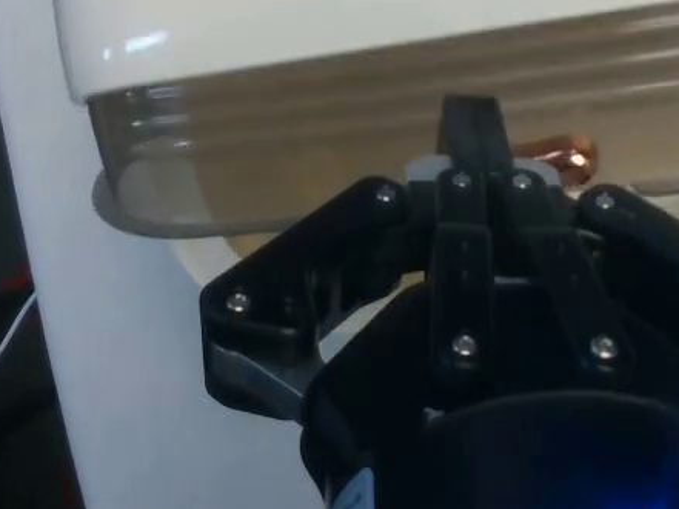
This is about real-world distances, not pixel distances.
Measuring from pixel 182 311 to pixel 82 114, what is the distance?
0.135 meters

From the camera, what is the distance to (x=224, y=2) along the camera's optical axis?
0.856 ft

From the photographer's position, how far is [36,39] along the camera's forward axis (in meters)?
0.569

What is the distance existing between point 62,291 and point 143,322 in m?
0.059

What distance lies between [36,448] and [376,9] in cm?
141.7

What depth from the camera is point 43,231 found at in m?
0.604

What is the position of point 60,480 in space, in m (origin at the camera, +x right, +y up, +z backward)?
(-0.452, -0.368, -1.526)

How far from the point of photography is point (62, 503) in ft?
5.044

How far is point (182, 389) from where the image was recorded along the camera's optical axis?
23.95 inches

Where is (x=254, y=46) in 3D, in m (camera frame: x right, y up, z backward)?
(-0.023, 0.057, -0.261)

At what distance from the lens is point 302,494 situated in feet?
1.982

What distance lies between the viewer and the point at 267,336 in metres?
0.157

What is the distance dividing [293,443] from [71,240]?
0.629ft

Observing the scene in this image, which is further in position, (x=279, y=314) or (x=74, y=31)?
(x=74, y=31)

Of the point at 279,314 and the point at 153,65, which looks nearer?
the point at 279,314

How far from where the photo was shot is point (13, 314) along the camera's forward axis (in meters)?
1.379

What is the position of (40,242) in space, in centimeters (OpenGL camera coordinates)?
(-19.2, 0.8, -60.7)

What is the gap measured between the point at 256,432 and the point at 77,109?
23.0cm

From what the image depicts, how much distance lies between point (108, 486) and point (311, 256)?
52.5 cm

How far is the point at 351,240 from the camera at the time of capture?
17.4 centimetres
